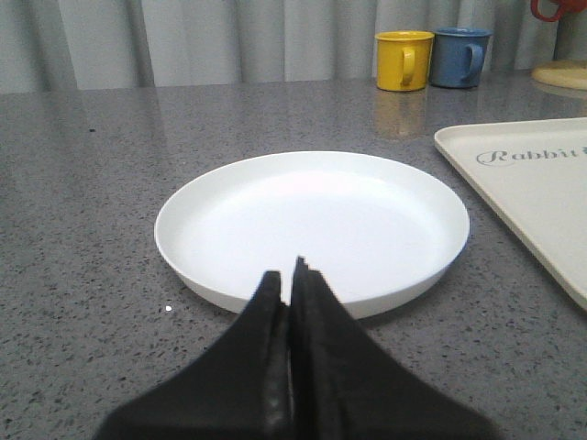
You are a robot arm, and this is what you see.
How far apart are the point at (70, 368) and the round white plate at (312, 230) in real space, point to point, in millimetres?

Roughly 151 mm.

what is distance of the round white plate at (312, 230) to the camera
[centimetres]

Roughly 28.6 cm.

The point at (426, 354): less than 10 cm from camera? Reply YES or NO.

NO.

